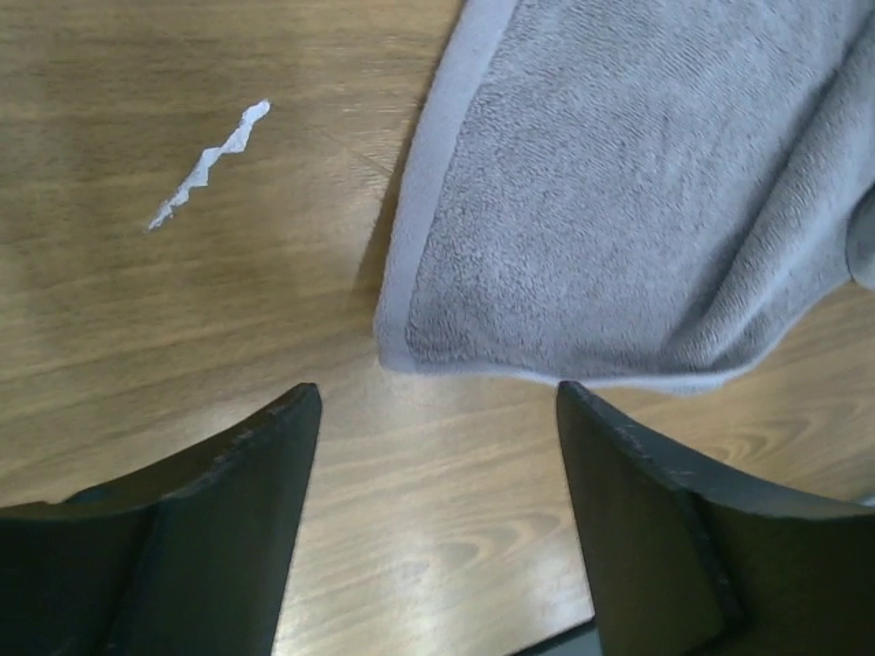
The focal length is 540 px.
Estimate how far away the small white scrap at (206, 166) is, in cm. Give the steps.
Actual size ≈ 4.4 cm
Edges: (156, 215), (270, 105)
Apparent size = √((270 − 156)² + (215 − 105)²) = 158 px
Distance = focal length × actual size / apparent size = 540 × 4.4 / 158 = 15.0 cm
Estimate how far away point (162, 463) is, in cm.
9.0
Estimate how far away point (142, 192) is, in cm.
14.2
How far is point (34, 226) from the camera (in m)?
0.14
